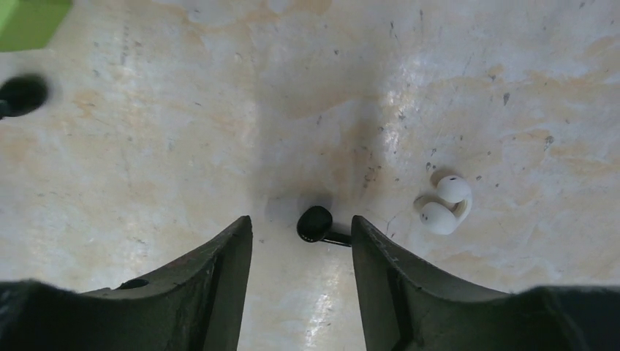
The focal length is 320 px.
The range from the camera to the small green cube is 11 centimeters.
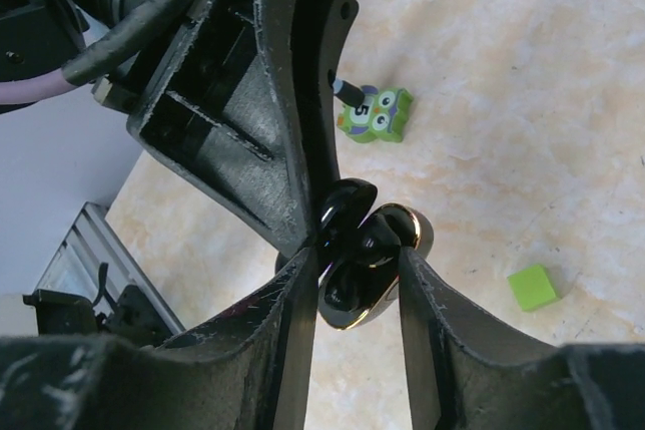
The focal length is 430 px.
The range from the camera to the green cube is 29 centimeters.
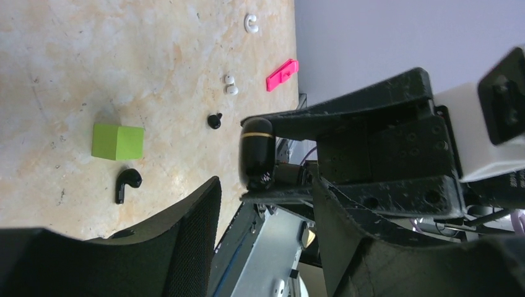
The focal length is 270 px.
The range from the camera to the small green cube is 19 centimeters.
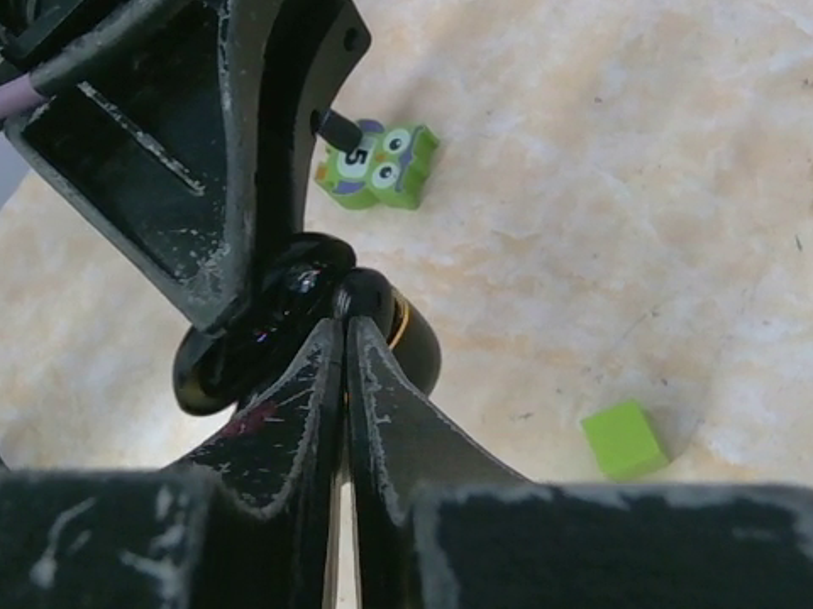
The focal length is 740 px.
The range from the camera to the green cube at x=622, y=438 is 30 centimeters.
